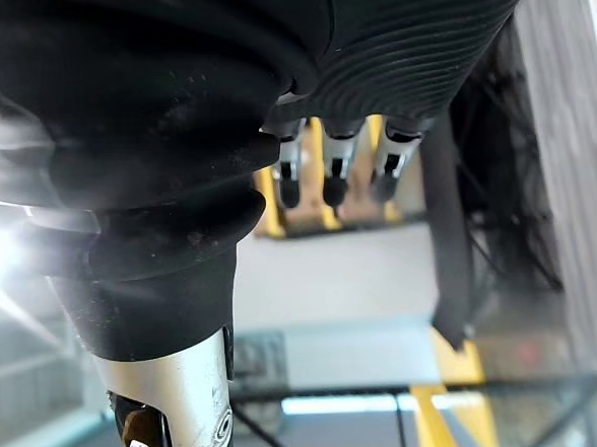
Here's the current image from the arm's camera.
Which is further off, the point at (x=203, y=365) or the point at (x=78, y=41)?

The point at (x=203, y=365) sits farther back.

From the viewpoint of this shot, is the point at (x=121, y=309) under 1.3 inches away? (yes/no)

no

Tell me how far into the scene the point at (x=440, y=96) sits, measured from the camera. Answer in inches. A rough figure will do.

3 inches from the camera.

Report the depth value at the point at (x=153, y=351). Answer in inches. A rough figure will do.

It's roughly 3 inches from the lens.

Estimate depth: the point at (x=401, y=135). Answer in inches. A rough figure will do.

It's 5 inches away.

I'd like to know the distance between the point at (x=183, y=208) and the point at (x=401, y=135). Answer in inches. A rough figure will do.

Close to 4 inches.

